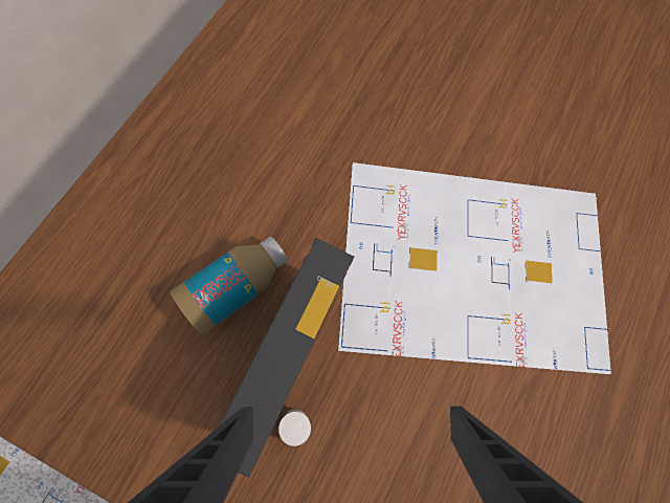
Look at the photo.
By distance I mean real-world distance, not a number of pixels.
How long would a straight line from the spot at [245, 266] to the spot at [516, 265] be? Approximately 29.9 centimetres.
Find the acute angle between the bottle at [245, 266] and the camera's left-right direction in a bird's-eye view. Approximately 38 deg.
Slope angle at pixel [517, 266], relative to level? Approximately 0 deg.
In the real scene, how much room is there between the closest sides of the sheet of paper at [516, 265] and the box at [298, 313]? Approximately 0.9 centimetres.
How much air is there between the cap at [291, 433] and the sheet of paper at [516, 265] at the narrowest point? Approximately 6.8 centimetres.
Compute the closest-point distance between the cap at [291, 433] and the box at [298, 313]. Approximately 0.8 centimetres.
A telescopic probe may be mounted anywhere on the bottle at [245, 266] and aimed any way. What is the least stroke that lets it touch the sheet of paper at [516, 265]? Approximately 6.4 centimetres.
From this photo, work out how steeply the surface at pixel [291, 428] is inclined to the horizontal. Approximately 0 deg.
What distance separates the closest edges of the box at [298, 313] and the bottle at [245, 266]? Approximately 2.1 centimetres.
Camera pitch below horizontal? Approximately 74 deg.
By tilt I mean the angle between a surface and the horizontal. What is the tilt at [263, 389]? Approximately 0 deg.
